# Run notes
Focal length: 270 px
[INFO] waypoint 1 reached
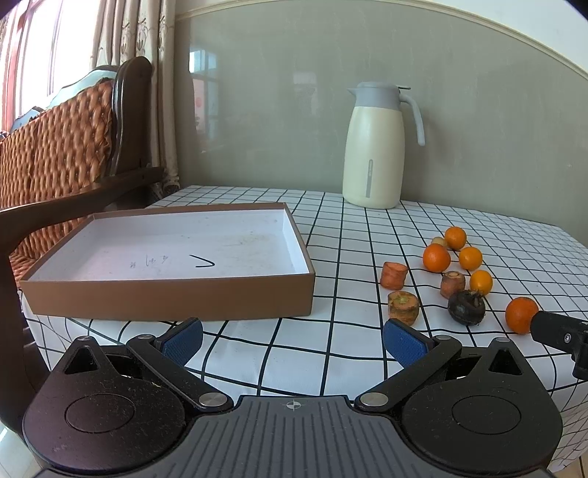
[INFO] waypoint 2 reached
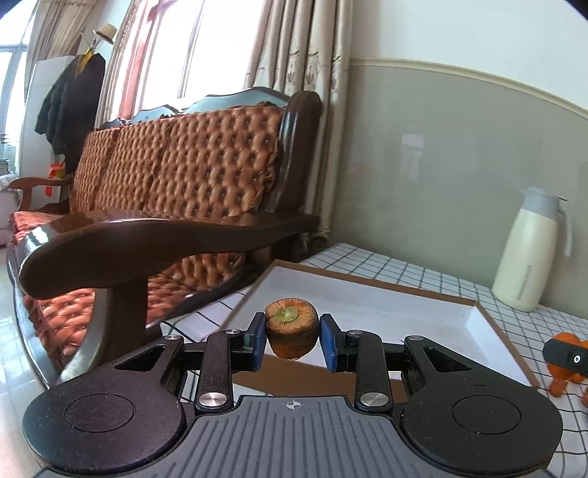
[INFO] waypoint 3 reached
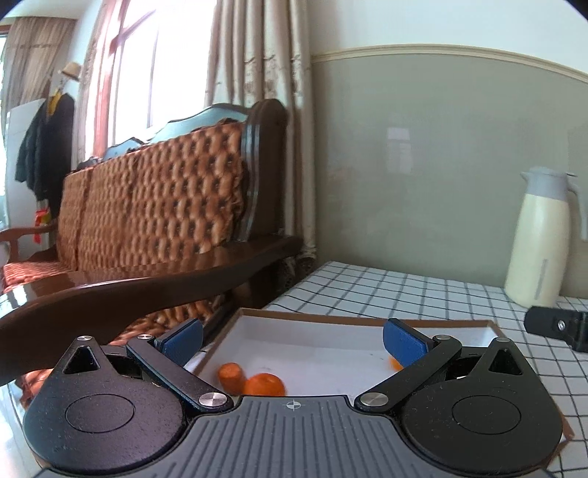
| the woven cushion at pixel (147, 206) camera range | 28.6 inches |
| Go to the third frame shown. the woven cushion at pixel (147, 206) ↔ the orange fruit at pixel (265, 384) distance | 27.5 inches |
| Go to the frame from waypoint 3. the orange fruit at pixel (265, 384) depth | 8.8 inches |
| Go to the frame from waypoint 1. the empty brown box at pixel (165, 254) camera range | 13.8 inches |
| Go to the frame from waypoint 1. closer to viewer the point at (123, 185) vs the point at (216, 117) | The point at (123, 185) |
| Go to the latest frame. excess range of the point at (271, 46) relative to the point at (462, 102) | 4.5 inches |
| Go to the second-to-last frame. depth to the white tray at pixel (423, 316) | 15.0 inches |
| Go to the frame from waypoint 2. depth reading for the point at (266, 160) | 25.4 inches |
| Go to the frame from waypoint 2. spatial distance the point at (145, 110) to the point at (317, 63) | 34.0 inches |
